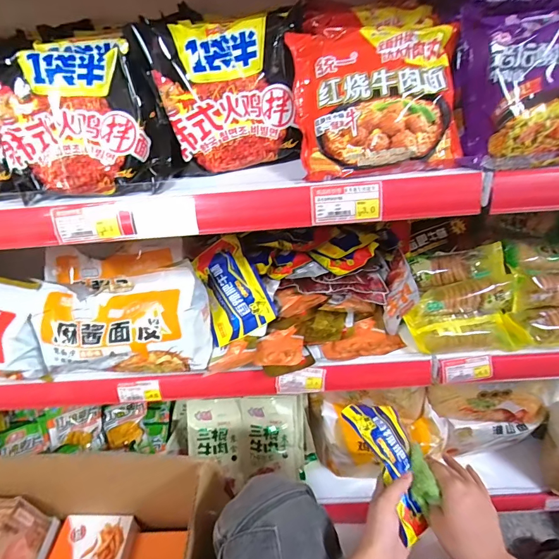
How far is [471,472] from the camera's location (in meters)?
0.481

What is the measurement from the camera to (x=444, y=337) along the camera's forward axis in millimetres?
543

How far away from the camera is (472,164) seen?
0.378 metres

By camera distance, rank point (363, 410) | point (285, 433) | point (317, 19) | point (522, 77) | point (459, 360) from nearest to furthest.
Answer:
1. point (522, 77)
2. point (317, 19)
3. point (363, 410)
4. point (459, 360)
5. point (285, 433)

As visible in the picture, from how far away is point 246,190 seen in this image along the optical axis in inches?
15.70

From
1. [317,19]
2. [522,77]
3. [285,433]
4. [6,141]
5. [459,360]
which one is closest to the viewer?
[522,77]

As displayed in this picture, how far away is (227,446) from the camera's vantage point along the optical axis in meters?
0.765

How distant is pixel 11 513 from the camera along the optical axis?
591 mm

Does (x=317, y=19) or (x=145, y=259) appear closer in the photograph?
(x=317, y=19)

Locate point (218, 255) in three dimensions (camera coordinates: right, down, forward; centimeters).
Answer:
(-10.1, -3.9, 61.5)

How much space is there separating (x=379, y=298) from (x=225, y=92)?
385mm

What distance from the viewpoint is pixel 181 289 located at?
0.528 meters

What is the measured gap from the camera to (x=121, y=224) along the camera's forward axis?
0.399m

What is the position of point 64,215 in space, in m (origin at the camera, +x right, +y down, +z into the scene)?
(-0.231, -0.069, 0.397)

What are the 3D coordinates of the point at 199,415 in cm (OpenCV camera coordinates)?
(-16.8, 28.6, 77.8)

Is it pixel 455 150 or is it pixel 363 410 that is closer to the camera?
pixel 455 150

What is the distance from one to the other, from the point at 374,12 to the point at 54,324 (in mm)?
566

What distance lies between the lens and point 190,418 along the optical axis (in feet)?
2.550

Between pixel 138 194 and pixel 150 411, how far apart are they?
59.7 cm

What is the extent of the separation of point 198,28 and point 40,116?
0.184 metres

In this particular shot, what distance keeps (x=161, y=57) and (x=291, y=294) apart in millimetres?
378

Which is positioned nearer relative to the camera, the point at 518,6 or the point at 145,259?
the point at 518,6

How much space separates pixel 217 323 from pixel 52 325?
0.761 ft
